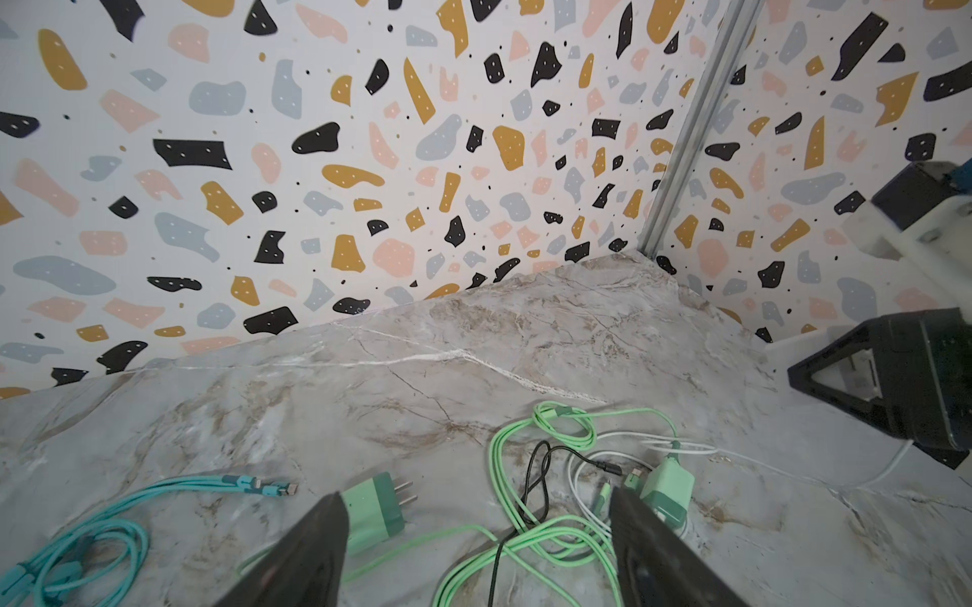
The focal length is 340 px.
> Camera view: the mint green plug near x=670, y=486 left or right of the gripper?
Should be right.
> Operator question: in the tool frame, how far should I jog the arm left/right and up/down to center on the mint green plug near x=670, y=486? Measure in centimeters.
You'd move 15 cm to the right and 15 cm down.
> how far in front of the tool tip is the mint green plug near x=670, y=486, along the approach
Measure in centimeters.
Estimated 12 cm.
